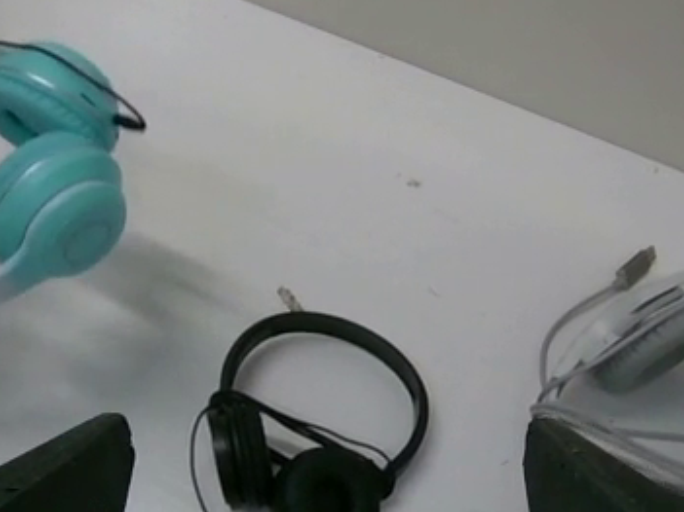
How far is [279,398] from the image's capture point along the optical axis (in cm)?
54.7

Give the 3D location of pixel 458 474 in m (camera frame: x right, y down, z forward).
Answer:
(0.081, 0.152, 0.519)

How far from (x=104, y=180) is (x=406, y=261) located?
0.920 ft

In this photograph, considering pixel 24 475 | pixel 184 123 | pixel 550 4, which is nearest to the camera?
pixel 24 475

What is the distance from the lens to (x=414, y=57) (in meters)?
0.78

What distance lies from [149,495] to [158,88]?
0.40m

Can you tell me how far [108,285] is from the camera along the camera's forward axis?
1.978ft

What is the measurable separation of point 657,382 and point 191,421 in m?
0.35

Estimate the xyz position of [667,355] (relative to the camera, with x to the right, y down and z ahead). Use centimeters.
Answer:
(22.0, 6.7, 50.9)

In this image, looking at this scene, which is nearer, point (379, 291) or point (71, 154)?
point (71, 154)

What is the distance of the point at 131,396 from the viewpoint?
0.54 m

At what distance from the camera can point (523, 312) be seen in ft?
1.99

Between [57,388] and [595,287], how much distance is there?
42.6cm

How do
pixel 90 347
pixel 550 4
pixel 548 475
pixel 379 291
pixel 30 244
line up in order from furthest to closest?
1. pixel 550 4
2. pixel 379 291
3. pixel 90 347
4. pixel 30 244
5. pixel 548 475

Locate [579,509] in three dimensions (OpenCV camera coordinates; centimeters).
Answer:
(3.6, 3.8, 11.1)

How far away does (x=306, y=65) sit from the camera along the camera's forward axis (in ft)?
2.55

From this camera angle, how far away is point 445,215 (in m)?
0.67

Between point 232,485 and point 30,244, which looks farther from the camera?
point 232,485

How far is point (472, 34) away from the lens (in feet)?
2.38

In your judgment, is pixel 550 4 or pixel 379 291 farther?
pixel 550 4

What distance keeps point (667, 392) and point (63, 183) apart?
445 mm

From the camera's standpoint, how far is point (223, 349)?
0.57m

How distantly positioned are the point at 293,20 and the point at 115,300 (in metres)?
0.38
